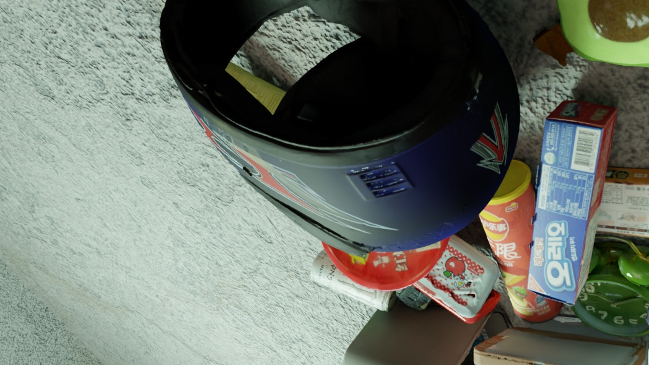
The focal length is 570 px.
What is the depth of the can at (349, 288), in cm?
93.9
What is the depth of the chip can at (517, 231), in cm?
68.8
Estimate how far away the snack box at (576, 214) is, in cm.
57.8
